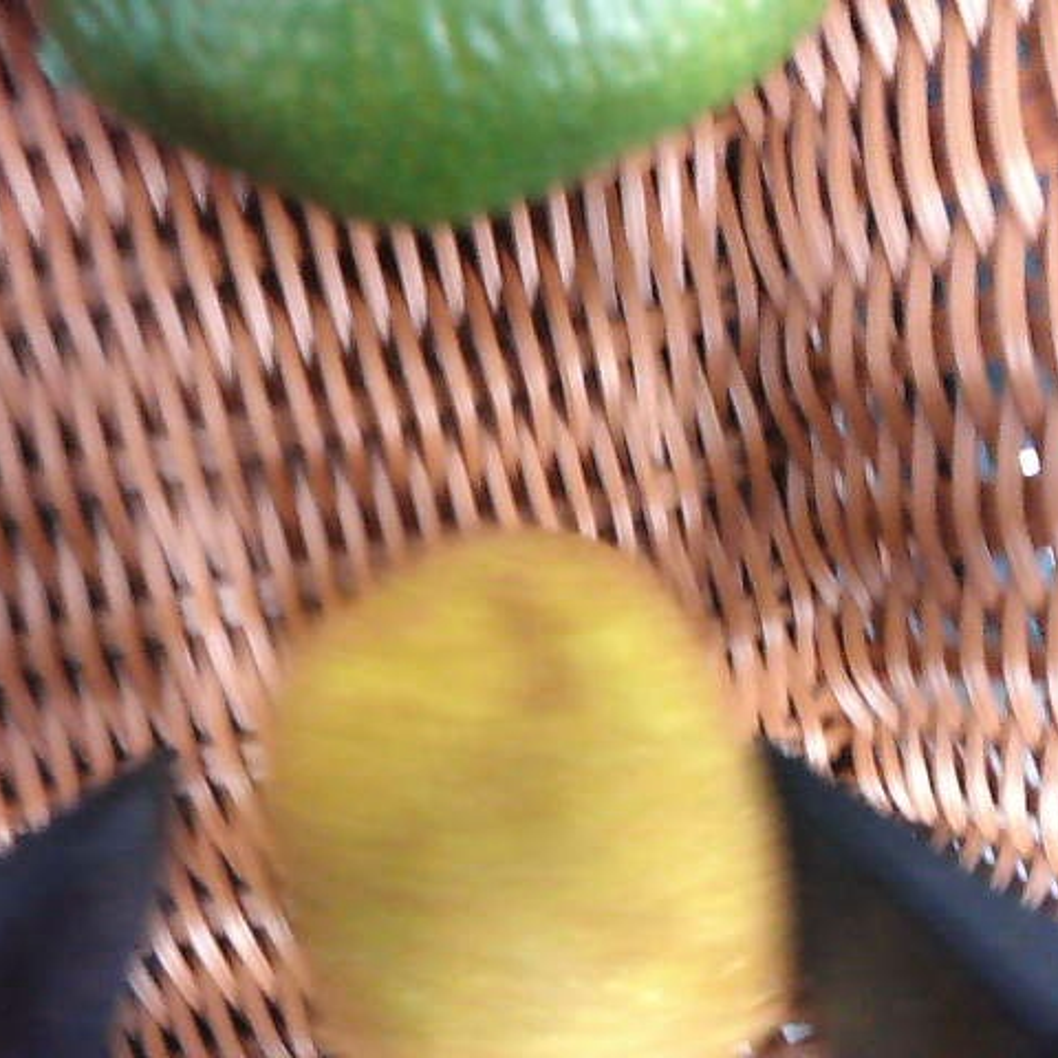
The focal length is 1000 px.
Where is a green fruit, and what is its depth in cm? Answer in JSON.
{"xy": [433, 91], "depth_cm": 9.1}
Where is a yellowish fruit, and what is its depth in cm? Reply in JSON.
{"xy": [519, 805], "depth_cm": 9.6}
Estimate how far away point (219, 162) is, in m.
0.11
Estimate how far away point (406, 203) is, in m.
0.11
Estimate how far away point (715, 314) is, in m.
0.14
